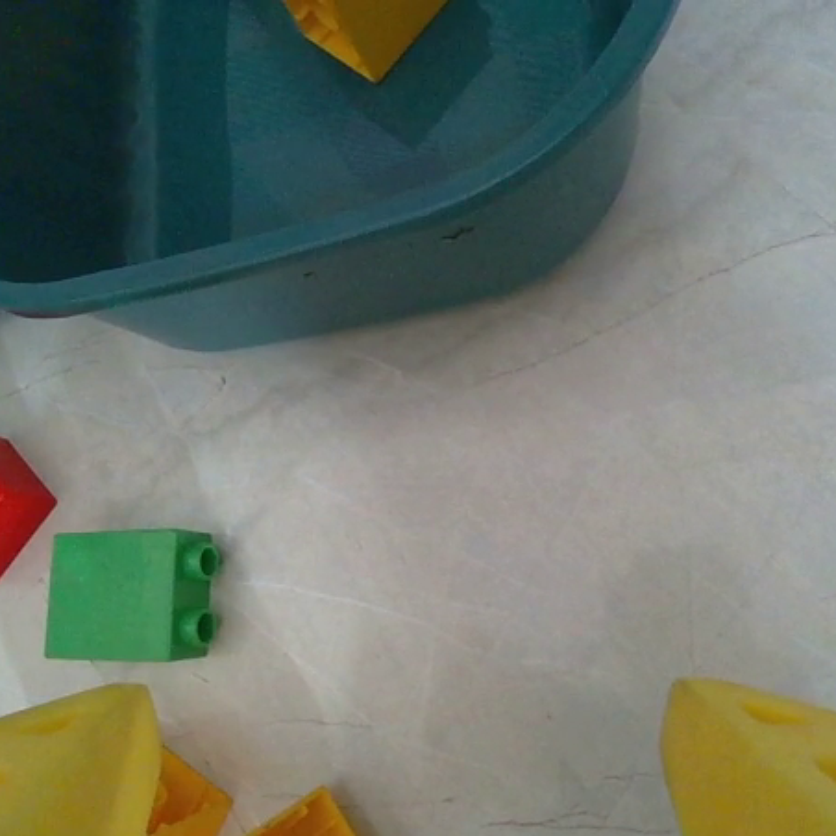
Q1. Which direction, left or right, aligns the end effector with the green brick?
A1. Left.

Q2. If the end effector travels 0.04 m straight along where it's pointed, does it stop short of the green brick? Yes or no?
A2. Yes.

